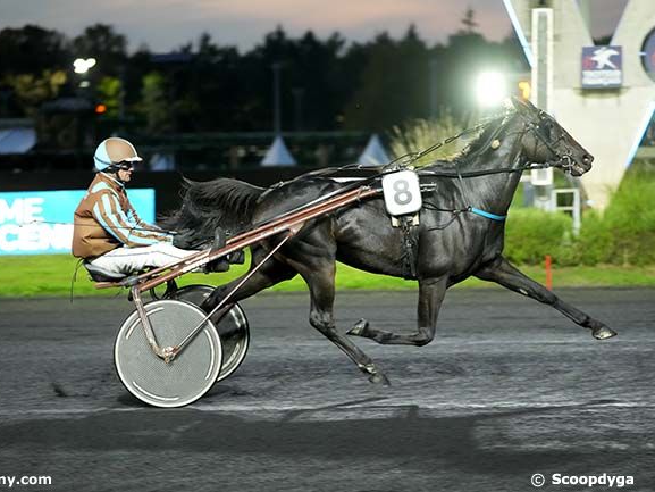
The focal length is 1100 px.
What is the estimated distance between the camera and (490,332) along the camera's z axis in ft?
30.8

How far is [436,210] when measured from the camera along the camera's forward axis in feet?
21.8

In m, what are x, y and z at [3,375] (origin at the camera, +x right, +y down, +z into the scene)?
(-2.25, 0.90, 7.66)

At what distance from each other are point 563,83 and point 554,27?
861 millimetres

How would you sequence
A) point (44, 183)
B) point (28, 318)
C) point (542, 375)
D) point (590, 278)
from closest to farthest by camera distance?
point (542, 375), point (28, 318), point (590, 278), point (44, 183)

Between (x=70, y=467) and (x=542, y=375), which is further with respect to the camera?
(x=542, y=375)

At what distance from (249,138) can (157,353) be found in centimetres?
5531

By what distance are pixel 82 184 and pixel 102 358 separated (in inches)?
381

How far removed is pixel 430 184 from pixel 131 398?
2251mm

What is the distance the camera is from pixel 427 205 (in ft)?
21.8

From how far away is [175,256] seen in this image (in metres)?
6.54

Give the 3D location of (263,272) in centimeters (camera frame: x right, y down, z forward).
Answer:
(-40, 17, 697)

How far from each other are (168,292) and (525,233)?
8.26m

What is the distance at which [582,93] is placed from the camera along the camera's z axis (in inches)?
653

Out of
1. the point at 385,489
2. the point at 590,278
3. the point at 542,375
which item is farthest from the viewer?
the point at 590,278

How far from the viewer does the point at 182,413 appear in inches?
247

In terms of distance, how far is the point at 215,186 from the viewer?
7.04 meters

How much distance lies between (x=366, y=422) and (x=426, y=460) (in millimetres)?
794

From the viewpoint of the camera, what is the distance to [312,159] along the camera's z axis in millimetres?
64318

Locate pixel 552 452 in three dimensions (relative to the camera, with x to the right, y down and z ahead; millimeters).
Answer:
(1085, 997, 5291)

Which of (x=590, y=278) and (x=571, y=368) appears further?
(x=590, y=278)

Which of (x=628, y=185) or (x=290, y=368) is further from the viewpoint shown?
(x=628, y=185)

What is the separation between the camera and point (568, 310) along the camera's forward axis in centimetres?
694
